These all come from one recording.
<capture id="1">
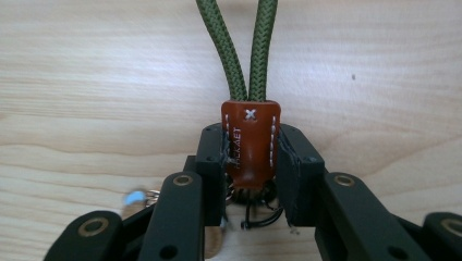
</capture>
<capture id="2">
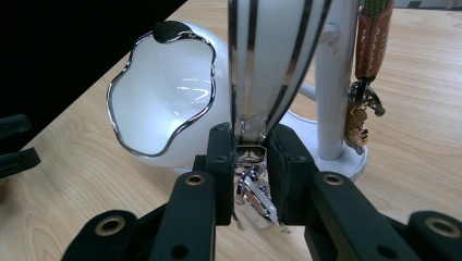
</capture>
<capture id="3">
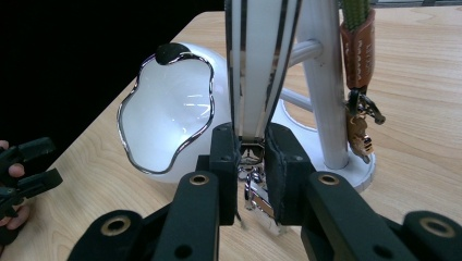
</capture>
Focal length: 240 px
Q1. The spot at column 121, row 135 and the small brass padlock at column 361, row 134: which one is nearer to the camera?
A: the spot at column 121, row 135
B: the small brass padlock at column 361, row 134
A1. B

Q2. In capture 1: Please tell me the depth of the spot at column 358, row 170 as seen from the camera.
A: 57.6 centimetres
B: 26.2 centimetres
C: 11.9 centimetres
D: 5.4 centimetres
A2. C

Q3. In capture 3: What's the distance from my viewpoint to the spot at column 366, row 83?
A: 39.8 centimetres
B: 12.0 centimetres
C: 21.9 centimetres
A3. B

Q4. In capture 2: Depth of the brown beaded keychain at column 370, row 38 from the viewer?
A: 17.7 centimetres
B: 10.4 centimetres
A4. B

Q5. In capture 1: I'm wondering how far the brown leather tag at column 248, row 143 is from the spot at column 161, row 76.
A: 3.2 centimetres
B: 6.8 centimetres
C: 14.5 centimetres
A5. B

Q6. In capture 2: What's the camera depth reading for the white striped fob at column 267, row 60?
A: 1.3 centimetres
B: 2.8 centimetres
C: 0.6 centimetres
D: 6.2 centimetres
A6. D

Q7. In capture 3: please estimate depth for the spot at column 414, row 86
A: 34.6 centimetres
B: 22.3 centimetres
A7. B

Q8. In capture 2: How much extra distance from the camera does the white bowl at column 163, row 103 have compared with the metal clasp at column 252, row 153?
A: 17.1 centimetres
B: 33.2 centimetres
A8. A

